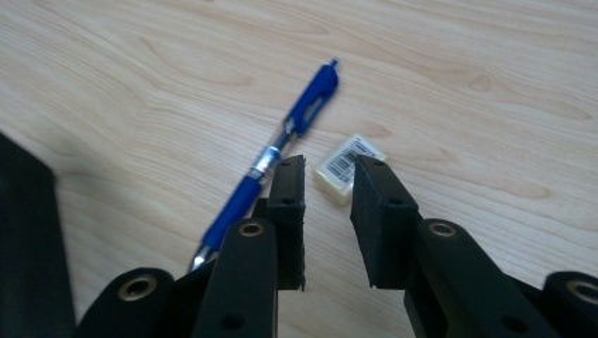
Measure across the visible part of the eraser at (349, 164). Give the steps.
Actual size ≈ 3.2 cm
Endpoints: (328, 190), (368, 143)
Apparent size = √((368 - 328)² + (190 - 143)²) = 62 px
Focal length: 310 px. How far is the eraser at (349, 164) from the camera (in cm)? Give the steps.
Distance = focal length × actual size / apparent size = 310 × 3.2 / 62 = 16.0 cm
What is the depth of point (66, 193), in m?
0.168
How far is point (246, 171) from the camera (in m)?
0.167
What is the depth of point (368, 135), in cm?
17.3
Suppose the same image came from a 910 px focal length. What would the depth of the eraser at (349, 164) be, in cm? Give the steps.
Distance = focal length × actual size / apparent size = 910 × 3.2 / 62 = 47.0 cm
